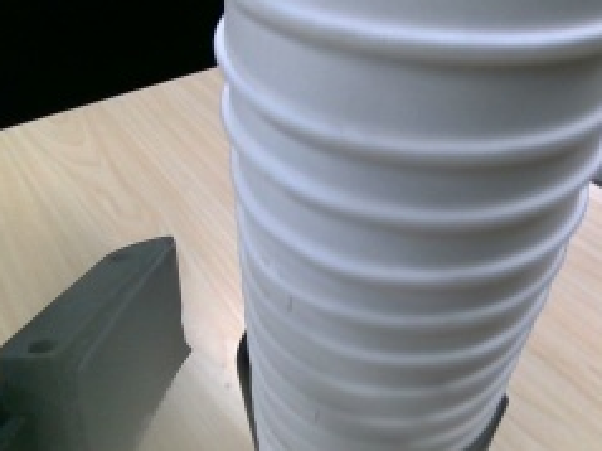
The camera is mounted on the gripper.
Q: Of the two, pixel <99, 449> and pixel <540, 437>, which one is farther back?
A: pixel <540, 437>
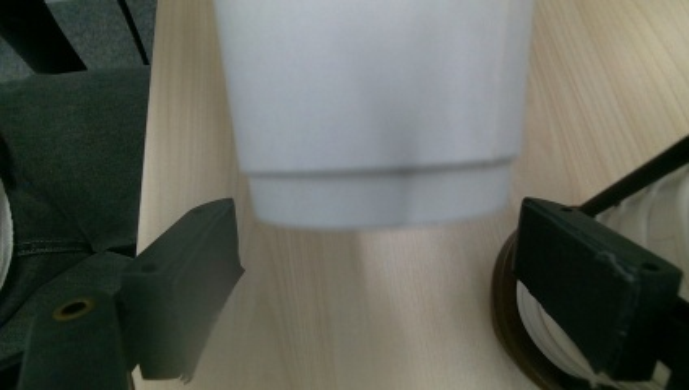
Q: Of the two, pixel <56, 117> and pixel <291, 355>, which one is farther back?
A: pixel <56, 117>
